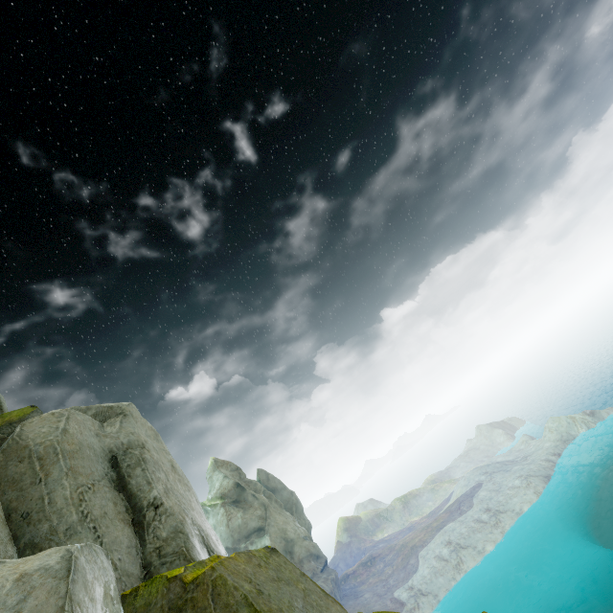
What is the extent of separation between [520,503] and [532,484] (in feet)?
11.7

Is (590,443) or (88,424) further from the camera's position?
(590,443)

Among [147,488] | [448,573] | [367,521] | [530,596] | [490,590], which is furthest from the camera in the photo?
[367,521]

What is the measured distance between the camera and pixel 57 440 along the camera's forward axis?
9.45 metres

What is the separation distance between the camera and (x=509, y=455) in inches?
2532

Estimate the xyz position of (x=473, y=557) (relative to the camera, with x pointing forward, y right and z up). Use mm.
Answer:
(38625, 21063, -31685)

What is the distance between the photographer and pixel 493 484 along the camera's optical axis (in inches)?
1946

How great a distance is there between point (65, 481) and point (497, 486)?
58984 mm

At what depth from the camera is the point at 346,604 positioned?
40.6m

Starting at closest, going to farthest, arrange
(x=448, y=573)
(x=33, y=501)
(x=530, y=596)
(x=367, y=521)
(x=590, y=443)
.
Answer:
(x=33, y=501) < (x=530, y=596) < (x=448, y=573) < (x=590, y=443) < (x=367, y=521)

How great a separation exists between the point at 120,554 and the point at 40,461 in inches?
141

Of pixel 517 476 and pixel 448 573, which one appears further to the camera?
pixel 517 476

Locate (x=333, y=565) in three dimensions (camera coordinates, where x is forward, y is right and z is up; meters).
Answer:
(61.91, 5.51, -52.33)

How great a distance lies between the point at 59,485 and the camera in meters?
8.78

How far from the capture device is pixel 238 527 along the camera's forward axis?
49281 millimetres

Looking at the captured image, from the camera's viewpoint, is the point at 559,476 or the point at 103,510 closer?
the point at 103,510

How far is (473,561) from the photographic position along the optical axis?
125ft

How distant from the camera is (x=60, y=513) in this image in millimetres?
8352

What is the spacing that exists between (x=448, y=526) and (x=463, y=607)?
39.1ft

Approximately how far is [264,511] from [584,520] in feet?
145

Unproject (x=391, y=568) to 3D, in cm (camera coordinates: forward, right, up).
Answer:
(4597, 1271, -3929)

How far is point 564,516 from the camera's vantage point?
3831 centimetres

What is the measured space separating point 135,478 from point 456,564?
151 ft
